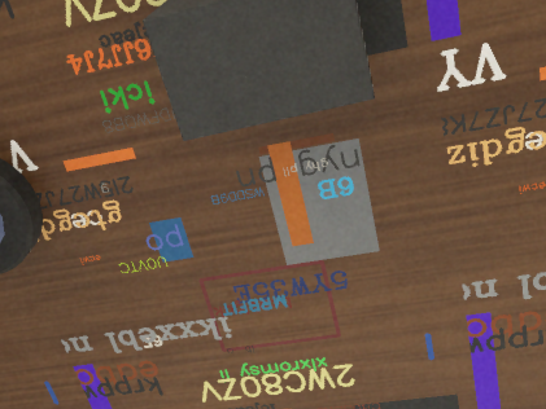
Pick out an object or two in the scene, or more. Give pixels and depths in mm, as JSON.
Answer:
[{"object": "box", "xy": [262, 48], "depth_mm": 334}]

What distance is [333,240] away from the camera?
45.3cm

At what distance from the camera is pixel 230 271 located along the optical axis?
18.55 inches

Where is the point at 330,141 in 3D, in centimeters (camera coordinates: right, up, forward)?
(3.6, 3.9, 42.1)

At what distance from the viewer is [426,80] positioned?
15.71 inches

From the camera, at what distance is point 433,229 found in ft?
1.454

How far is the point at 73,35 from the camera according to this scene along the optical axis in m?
0.403

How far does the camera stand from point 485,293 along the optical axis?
462mm

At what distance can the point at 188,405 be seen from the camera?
532mm

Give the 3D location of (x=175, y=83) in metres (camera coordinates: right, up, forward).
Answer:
(-0.050, 0.062, 0.346)

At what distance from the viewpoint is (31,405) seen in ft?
1.795
